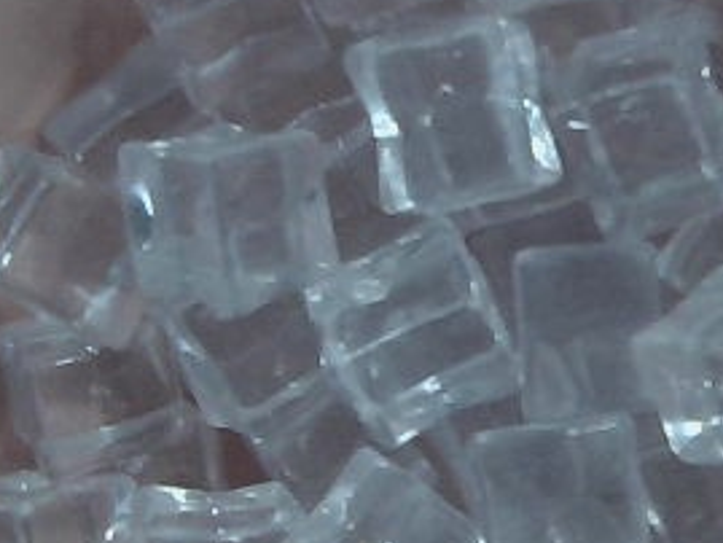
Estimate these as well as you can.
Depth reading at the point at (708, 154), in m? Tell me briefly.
Roughly 0.173 meters.
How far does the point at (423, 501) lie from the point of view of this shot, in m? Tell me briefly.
About 0.180 meters from the camera.
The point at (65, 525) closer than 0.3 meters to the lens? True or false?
True.
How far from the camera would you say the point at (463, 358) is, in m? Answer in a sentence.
The camera is 0.176 meters from the point at (463, 358).
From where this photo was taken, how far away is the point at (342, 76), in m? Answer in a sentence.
The depth is 0.176 meters.
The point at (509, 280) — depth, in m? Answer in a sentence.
It's about 0.177 meters away.
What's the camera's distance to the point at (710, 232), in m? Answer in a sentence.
The depth is 0.174 meters.
